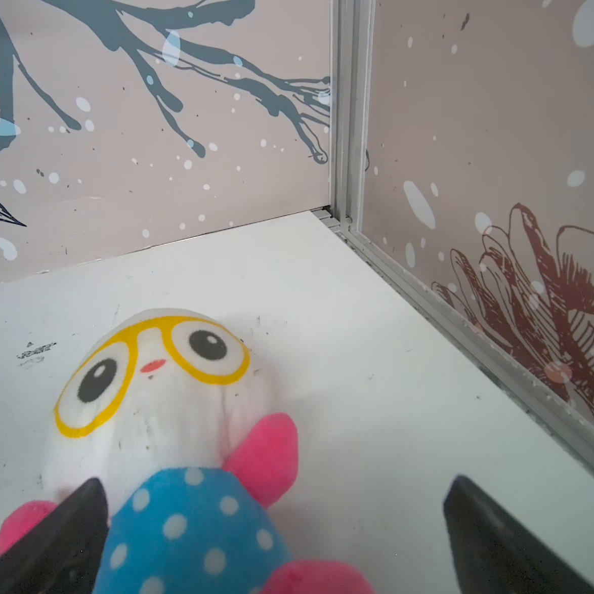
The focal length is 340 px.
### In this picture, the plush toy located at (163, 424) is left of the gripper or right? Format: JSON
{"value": "left"}

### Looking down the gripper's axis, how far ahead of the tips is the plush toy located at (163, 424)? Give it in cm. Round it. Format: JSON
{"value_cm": 5}

